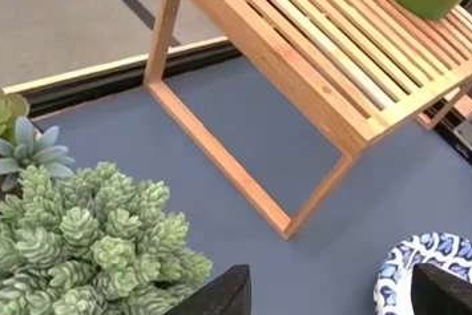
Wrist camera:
Q: Which way should I jog the tool to line it up with the patterned pot at column 76, row 258, left or right? Reply in plain English.
A: I'm going with left.
Q: Along the approach axis, how far is the patterned pot at column 76, row 258 ahead of the jaws (centimetres)? Reply in plain English.
A: Around 13.3 cm to go.
